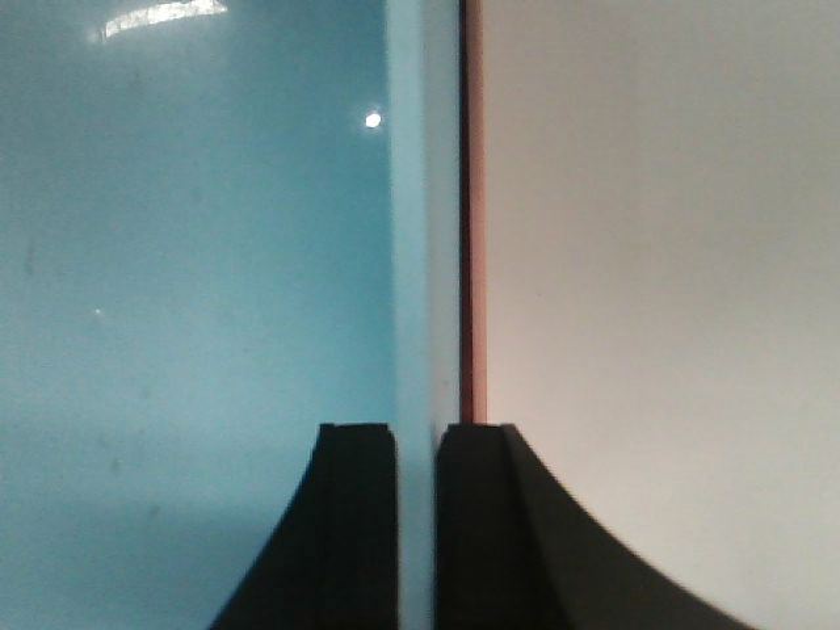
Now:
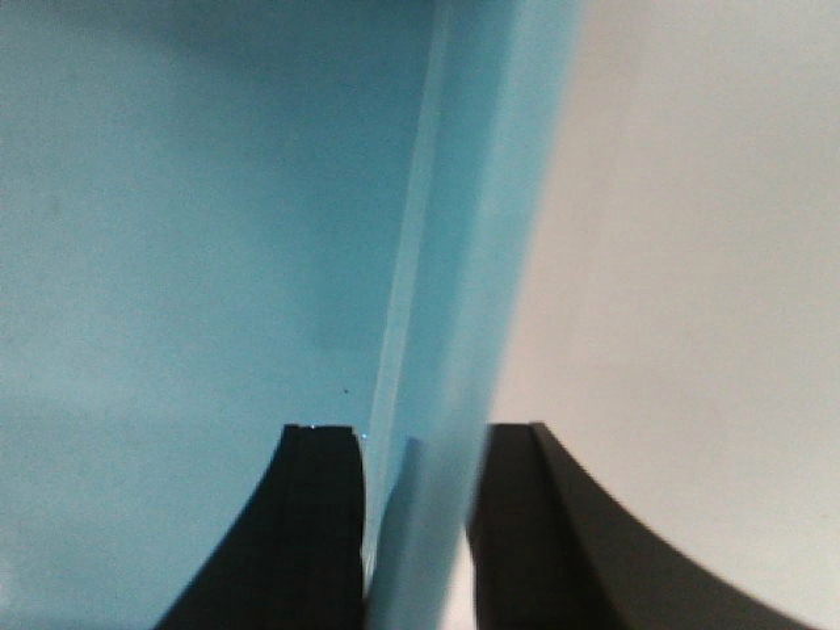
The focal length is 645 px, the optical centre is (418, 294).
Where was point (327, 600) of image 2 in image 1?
on the gripper
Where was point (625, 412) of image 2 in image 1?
[649, 265]
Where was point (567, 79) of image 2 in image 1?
[571, 57]
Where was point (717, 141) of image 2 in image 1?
[675, 75]
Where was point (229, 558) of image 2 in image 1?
on the gripper
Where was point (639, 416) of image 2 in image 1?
[660, 266]
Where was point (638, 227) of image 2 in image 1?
[634, 140]
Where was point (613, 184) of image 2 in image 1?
[612, 116]
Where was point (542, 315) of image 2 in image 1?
[581, 208]
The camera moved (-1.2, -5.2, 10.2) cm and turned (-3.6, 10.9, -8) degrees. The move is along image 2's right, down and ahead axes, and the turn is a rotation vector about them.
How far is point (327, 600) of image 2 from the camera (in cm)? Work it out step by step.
Match in image 1: it moves with the camera, so can't triangulate
Depth by eye: about 6.9 cm
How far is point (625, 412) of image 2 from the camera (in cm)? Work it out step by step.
Match in image 1: (649, 265)
Lens distortion: small
With the camera's turn undone = (649, 265) rotated by (3.6, -10.9, 8) degrees = (523, 249)
Parallax in y = 249 - 412 = -163 px
Pixels from centre = 249 - 294 = -45 px
Depth = (focal length * move down - pixels from centre * move ahead) / parallax = (645 * (-5.2) - (-45) * 10.2) / (-163) = (-3354 - (-459)) / (-163) = -2895 / (-163) = 17.8 cm
